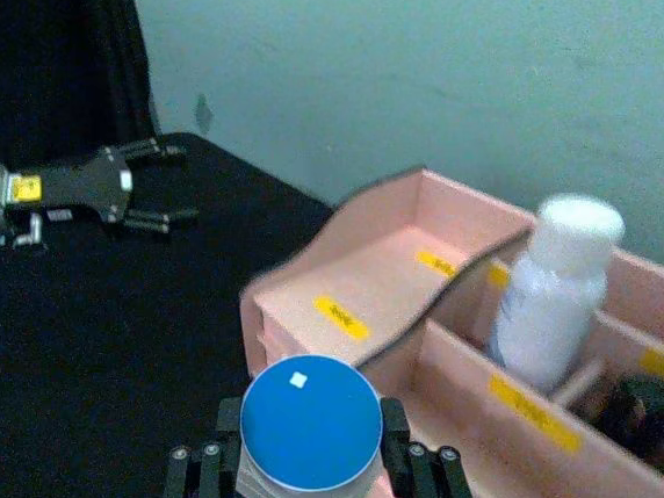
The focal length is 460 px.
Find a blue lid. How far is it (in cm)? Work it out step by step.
Location: (311, 420)
Opposite edges: (240, 423), (381, 423)
Span in the image = 381 - 240 = 141 px
True span ≈ 4.6 cm
Depth = focal length * true span / span in the image = 460 * 4.6 / 141 = 15.0 cm
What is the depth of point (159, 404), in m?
0.364
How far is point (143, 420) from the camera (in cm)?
35.2
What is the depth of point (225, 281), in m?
0.496
